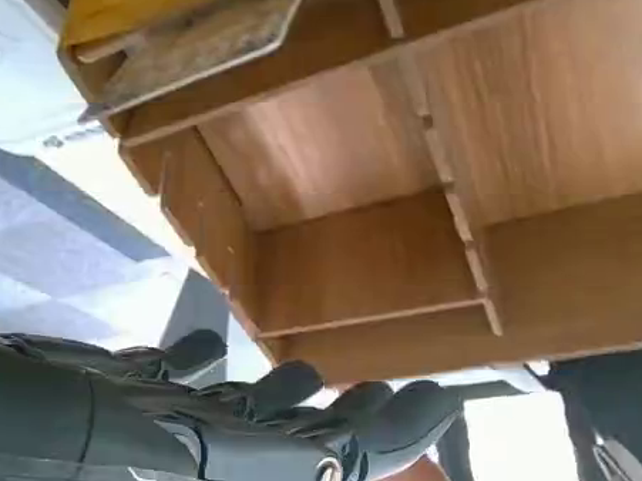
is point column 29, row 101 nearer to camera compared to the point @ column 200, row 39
no

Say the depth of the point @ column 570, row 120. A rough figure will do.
The camera's distance to the point @ column 570, row 120 comes out to 9in.

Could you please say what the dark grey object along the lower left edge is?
A robotic hand or gripper with dark fingers

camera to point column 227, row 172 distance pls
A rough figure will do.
Point column 227, row 172 is at a depth of 11in.

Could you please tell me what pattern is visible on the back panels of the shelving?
Wood grain

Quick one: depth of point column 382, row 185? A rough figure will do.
Point column 382, row 185 has a depth from the camera of 10in.

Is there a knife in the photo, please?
No, there isn't.

